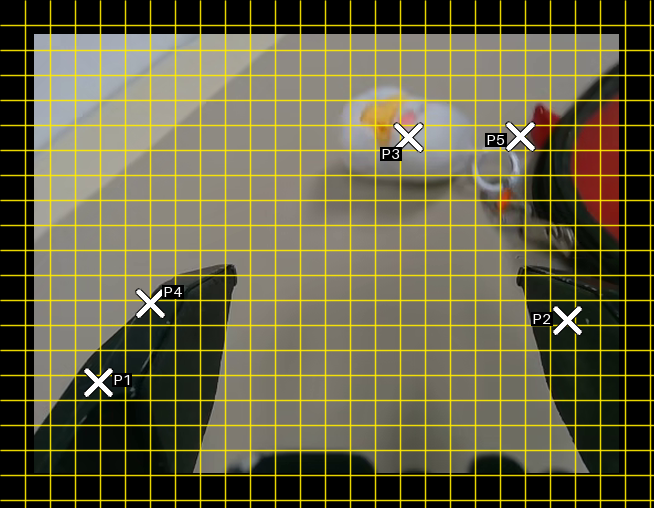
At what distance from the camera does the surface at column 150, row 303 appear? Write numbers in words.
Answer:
seven centimetres
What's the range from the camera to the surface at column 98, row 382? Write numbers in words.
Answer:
six centimetres
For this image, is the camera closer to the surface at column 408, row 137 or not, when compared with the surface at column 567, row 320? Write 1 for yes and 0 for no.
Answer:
0
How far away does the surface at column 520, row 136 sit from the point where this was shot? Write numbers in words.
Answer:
twenty-one centimetres
